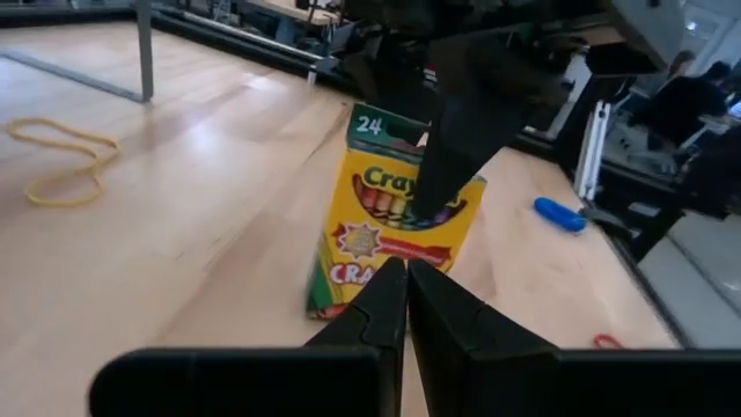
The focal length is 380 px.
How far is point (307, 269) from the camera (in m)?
0.243
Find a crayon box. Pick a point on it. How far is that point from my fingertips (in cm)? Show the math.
Where the fingertips would meet: pixel (408, 277), depth ≈ 11.0 cm
Crayon box: pixel (374, 231), depth ≈ 18.3 cm
Forward = object depth − fingertip depth = 18.3 − 11.0 = 7.3 cm
Right of the fingertips ≈ -1.0 cm
Down from the fingertips ≈ -1.0 cm
Straight-line distance = √(forward² + right² + down²) = √(7.3² + (-1.0)² + (-1.0)²) = 7.4 cm
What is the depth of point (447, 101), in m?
0.153
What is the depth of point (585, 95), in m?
0.556
